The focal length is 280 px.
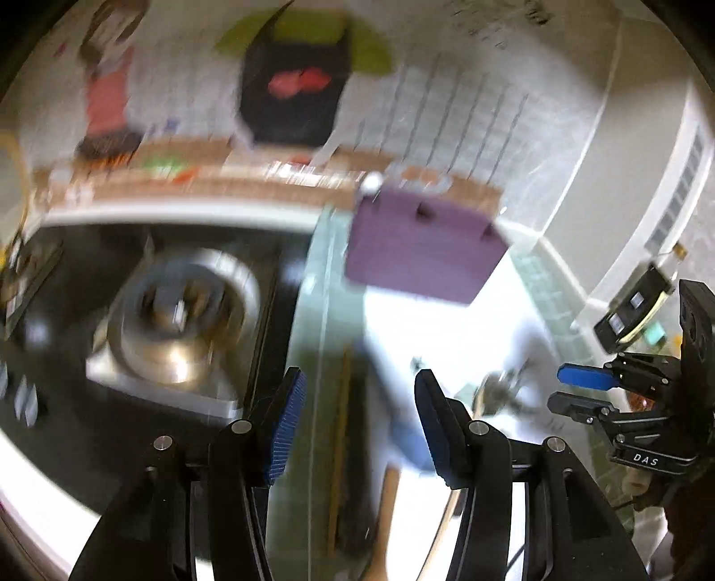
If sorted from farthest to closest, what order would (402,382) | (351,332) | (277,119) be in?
(277,119) > (351,332) > (402,382)

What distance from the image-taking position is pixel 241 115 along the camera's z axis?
1.072 ft

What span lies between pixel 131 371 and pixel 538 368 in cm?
47.7

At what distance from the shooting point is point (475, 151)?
0.38 metres

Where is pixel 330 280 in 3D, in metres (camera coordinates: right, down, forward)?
(-0.034, -0.025, 0.323)

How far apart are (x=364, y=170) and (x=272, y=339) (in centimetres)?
31.2

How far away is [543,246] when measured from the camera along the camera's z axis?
0.48 meters

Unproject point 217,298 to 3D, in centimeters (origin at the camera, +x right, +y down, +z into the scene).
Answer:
(-13.3, -0.4, 23.5)

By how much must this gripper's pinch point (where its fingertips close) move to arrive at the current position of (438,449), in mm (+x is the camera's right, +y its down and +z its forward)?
(26, 12, -55)

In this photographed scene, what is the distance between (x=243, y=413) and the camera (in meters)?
0.20

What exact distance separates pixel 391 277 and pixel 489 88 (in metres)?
0.35

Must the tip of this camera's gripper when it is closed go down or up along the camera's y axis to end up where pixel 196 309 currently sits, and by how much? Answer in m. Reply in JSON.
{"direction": "up", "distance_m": 0.029}

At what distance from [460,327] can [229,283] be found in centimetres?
28.5

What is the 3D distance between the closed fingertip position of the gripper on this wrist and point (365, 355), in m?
0.14

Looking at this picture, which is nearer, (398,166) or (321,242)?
(321,242)

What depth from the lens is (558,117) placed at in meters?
0.31

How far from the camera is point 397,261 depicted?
305 mm

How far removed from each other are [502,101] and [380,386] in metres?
0.46

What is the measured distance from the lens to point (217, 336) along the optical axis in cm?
23.6

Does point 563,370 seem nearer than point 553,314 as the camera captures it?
Yes

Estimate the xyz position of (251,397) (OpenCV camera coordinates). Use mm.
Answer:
(-90, 80, 209)

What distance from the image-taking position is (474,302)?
36.9cm

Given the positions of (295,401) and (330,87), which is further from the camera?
(330,87)

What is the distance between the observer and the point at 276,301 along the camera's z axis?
288mm

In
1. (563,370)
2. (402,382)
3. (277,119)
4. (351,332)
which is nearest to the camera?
(563,370)

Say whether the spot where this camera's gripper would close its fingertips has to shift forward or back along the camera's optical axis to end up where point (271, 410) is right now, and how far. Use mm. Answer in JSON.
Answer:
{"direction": "back", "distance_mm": 48}

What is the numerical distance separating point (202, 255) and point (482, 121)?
1.525ft
